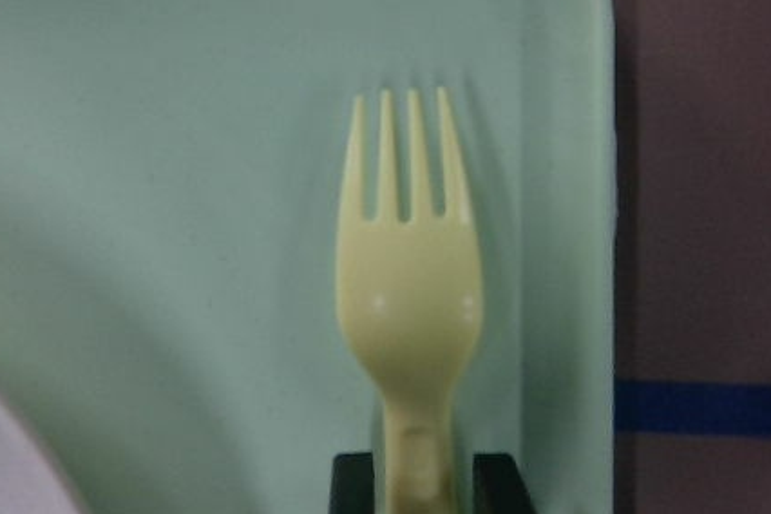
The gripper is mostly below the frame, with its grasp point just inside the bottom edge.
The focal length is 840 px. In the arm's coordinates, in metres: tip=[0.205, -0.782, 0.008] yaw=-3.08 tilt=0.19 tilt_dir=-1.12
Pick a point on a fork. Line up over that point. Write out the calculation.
Fork: pixel (409, 295)
Spot straight below the gripper: (422, 508)
Error right in the image ≈ 0.000 m
Error up in the image ≈ 0.041 m
Image right, in the arm's axes = (cos(yaw), sin(yaw)) = (cos(-3.08), sin(-3.08)) = (-0.998, -0.062)
Image up, in the arm's axes = (-sin(yaw), cos(yaw)) = (0.062, -0.998)
Move = error right × image right + error up × image up = 0.000 × (-0.998, -0.062) + 0.041 × (0.062, -0.998) = (0.003, -0.041) m
Target = tip + move = (0.205, -0.782) + (0.003, -0.041) = (0.208, -0.823) m
Distance to move = √(0.003² + (-0.041)²) = 0.041 m
Already lined up (within 0.02 m)? 0.041 ≥ 0.02, so no
